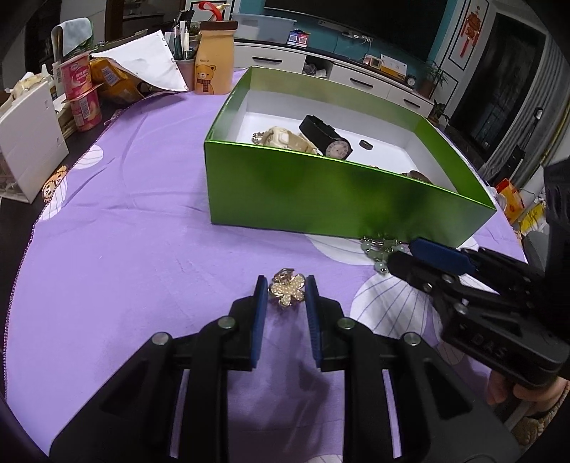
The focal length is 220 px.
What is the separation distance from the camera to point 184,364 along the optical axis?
6.4 cm

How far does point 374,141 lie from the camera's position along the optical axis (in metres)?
0.31

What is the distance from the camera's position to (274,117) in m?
0.28

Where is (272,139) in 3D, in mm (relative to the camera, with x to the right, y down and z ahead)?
(-11, -75, 180)

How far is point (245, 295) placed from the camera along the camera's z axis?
0.442 feet

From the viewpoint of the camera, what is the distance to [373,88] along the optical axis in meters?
1.57

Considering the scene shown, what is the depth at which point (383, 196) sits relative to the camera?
5.44 inches

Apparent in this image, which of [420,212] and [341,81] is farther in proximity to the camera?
[341,81]

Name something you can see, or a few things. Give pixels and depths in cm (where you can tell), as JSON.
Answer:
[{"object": "gold flower brooch", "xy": [287, 292], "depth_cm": 11.7}, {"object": "purple flower cloth", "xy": [125, 249], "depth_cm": 13.1}, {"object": "bear jar", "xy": [214, 59], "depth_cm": 26.1}, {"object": "white box", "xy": [29, 142]}]

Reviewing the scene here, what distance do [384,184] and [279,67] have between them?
5.874ft

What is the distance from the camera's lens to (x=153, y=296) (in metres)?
0.12

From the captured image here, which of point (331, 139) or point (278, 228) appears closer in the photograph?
point (278, 228)

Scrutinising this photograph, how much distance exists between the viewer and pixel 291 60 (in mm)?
1374

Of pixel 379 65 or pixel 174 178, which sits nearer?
pixel 174 178

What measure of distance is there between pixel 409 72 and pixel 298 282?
2564 millimetres

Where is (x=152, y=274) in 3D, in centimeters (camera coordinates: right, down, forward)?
(-9.0, 3.3, 12.7)

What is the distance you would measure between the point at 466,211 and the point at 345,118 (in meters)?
0.21

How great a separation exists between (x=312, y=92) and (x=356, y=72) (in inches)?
68.34
